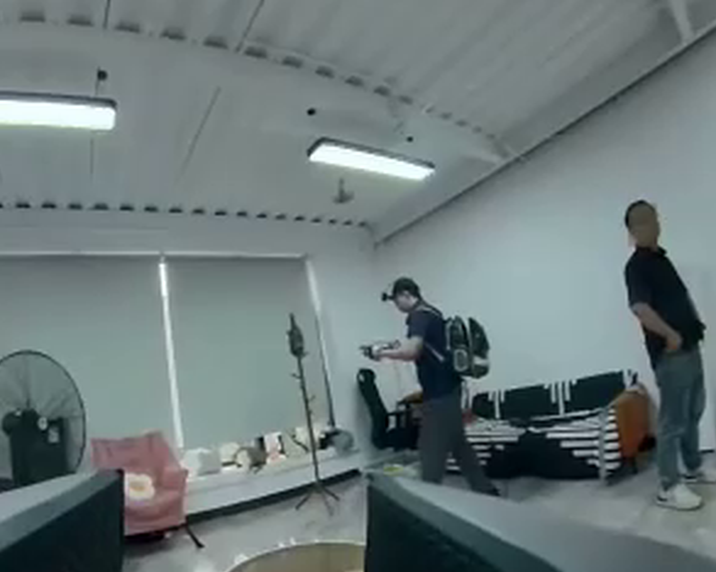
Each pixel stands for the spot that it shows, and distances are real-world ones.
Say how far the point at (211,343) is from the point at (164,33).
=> 269 cm
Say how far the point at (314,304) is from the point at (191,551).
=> 283 cm
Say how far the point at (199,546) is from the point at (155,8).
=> 328 cm
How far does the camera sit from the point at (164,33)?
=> 149 cm
